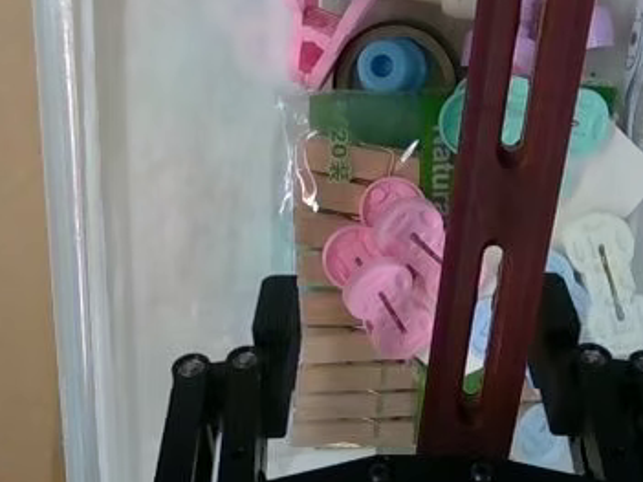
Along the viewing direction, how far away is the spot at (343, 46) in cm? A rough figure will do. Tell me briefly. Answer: Depth: 27 cm.
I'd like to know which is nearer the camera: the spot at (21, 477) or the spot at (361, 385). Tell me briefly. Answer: The spot at (361, 385), it seems.
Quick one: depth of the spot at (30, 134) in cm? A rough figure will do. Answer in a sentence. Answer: It's about 37 cm away.
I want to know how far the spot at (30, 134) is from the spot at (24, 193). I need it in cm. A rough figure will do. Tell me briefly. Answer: Around 3 cm, point to point.
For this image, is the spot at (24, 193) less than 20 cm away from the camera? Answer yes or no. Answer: No
